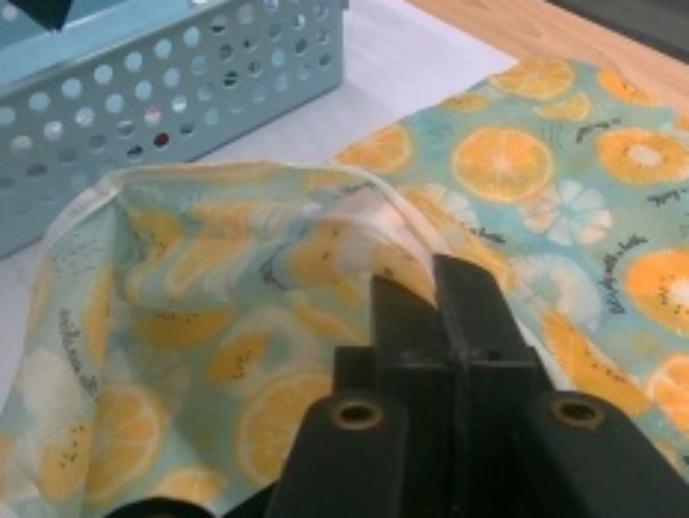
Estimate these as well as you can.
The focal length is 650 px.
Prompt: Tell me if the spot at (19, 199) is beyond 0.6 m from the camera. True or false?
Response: false

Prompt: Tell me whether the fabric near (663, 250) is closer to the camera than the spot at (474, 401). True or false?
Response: false

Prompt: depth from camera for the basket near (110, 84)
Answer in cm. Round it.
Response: 29 cm

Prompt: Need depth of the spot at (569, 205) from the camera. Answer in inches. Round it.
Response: 12 in

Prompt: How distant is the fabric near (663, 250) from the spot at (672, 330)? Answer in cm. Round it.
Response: 4 cm

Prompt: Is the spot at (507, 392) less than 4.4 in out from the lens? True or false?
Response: true

